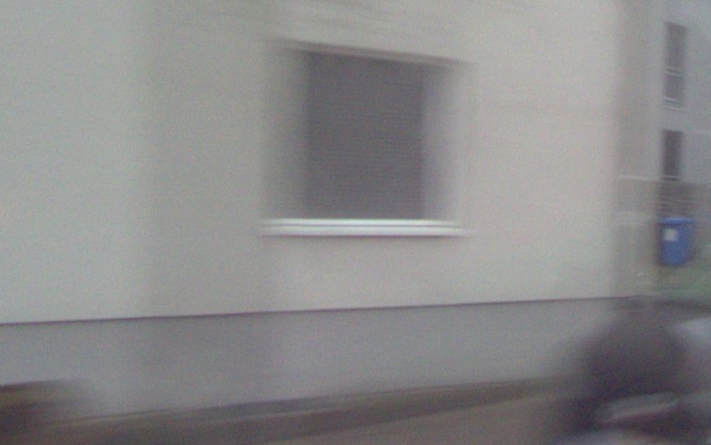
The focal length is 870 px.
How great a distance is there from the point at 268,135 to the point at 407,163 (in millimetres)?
1174

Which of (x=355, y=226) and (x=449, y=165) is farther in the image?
(x=449, y=165)

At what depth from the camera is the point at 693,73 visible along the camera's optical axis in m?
24.1

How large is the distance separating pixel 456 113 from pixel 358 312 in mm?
1720

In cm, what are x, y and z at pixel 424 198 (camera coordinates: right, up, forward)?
(57, 19, 702)

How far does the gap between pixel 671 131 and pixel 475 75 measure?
18.8m

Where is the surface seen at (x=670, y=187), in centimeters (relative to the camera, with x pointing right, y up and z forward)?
(752, 81, 2004)

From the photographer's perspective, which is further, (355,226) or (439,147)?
(439,147)

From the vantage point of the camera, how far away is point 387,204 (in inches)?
271

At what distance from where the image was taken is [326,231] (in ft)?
21.5

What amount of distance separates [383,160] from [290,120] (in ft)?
2.60

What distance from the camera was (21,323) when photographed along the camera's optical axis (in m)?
5.78

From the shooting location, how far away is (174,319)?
6.15 m

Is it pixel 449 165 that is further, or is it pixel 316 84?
pixel 449 165

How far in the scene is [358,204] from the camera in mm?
6801

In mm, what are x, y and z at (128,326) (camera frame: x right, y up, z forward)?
(-1480, -662, 6040)

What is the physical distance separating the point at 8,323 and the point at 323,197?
226 centimetres

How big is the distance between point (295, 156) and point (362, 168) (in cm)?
56

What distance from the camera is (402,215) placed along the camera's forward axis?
6.88 m

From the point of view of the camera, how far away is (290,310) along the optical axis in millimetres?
6475

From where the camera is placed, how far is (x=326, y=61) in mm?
6644
